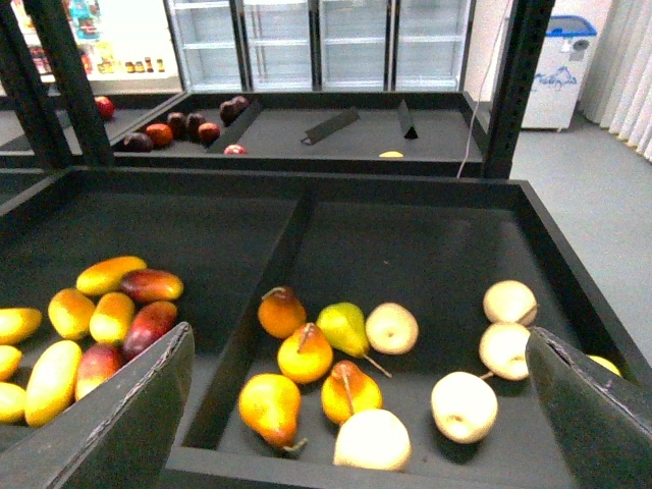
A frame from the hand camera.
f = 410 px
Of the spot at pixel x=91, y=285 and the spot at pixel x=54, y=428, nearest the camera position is the spot at pixel x=54, y=428.
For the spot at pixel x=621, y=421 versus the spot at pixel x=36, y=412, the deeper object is the spot at pixel x=36, y=412.
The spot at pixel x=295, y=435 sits 510 millimetres from the camera.
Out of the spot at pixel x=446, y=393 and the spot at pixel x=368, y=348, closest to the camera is the spot at pixel x=446, y=393.
